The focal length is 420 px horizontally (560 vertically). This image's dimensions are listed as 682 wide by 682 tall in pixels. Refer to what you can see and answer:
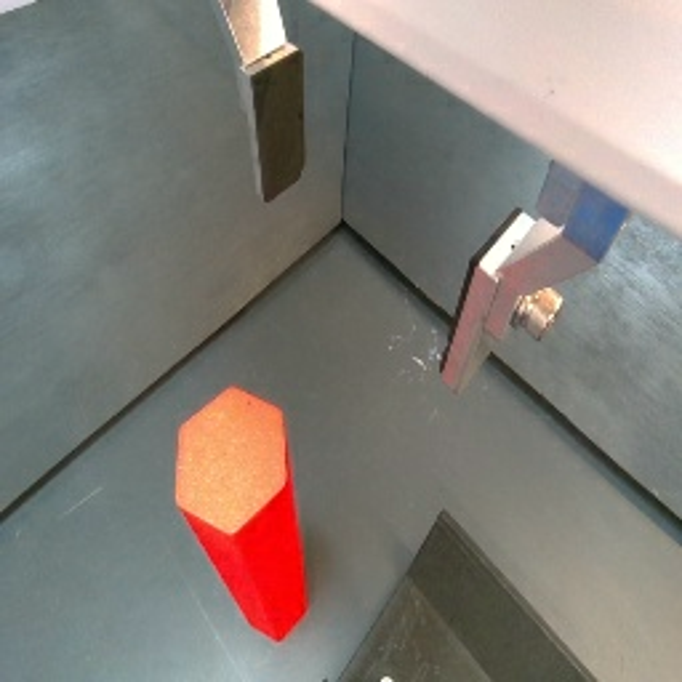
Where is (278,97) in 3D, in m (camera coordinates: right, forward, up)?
(-0.017, 0.126, 0.056)

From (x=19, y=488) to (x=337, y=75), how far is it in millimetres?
364

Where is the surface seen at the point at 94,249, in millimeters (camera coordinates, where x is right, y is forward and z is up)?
(-173, 300, 52)

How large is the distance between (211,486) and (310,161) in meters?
0.301

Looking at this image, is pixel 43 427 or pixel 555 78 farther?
pixel 43 427

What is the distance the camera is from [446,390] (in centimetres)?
33.2

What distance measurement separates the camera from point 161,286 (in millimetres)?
326

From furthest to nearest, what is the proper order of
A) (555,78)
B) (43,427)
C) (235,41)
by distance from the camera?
(43,427), (235,41), (555,78)

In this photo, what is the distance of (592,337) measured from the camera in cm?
30.1

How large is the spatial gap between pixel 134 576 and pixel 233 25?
0.254 m

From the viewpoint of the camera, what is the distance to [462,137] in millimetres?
349

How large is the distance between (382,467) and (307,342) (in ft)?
0.338

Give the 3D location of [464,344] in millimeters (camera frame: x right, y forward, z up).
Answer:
(41, 128, 0)

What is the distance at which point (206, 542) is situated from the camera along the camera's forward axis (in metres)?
0.148

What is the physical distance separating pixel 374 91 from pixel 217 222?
17.6cm

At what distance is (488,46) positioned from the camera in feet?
0.224

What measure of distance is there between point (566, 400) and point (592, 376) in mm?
22

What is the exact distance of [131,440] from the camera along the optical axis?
31.1 centimetres

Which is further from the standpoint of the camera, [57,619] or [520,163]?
[520,163]

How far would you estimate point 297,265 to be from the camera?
397mm

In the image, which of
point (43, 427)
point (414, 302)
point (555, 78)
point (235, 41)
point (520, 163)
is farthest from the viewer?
point (414, 302)

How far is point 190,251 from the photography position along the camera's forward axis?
0.336 metres

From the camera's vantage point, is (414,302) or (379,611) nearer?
(379,611)
